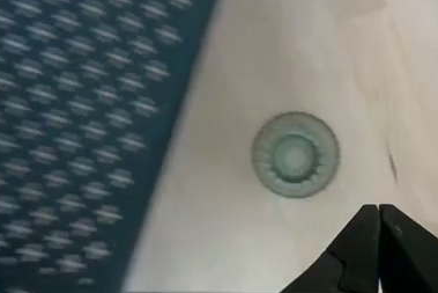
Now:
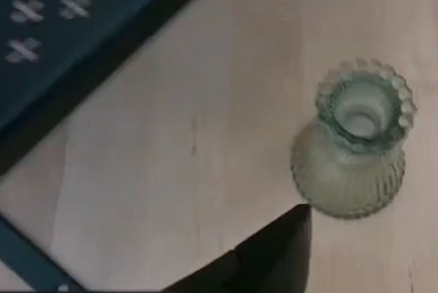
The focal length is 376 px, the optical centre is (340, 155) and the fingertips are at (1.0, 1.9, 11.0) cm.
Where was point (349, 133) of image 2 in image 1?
[288, 177]
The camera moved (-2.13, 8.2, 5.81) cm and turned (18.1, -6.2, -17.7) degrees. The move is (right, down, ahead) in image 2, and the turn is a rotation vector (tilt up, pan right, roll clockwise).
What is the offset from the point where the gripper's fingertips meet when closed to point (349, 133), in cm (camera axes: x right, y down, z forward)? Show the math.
Match in image 1: (288, 177)
Lens distortion: small
Corrected for the turn = (288, 177) rotated by (-18.1, 6.2, 17.7) degrees = (303, 288)
Parallax in y = 288 − 133 = 155 px
Pixels from centre = 288 − 155 = 133 px
Depth = (focal length × move down − pixels from centre × move ahead) ÷ parallax = (376 × 8.2 − 133 × 5.81) ÷ 155 = (3083.2 − 772.73) ÷ 155 = 2310.47 ÷ 155 = 14.9 cm
Right of the camera = (x − centre x) × depth ÷ focal length = (349 − 340) × 14.9 ÷ 376 = 0.4 cm
Down from the camera = (y − centre y) × depth ÷ focal length = (133 − 155) × 14.9 ÷ 376 = -0.9 cm
Offset = (right, down, depth) − fingertips = (0.4, -0.9, 14.9) − (1.0, 1.9, 11.0) = (-0.6, -2.8, 3.9) cm
If I closed now, would that point be between the fingertips? no
